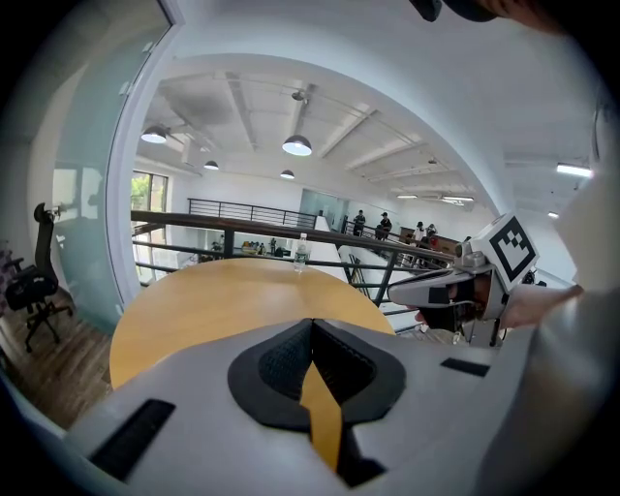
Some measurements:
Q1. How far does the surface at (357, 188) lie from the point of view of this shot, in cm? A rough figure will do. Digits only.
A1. 686

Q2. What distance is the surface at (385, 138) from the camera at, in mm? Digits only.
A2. 3519

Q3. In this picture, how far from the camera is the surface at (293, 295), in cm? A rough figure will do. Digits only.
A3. 62

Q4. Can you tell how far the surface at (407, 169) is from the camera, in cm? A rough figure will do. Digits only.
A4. 479

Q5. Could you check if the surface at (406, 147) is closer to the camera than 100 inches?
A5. No.

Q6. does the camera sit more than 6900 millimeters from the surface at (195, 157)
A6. No.

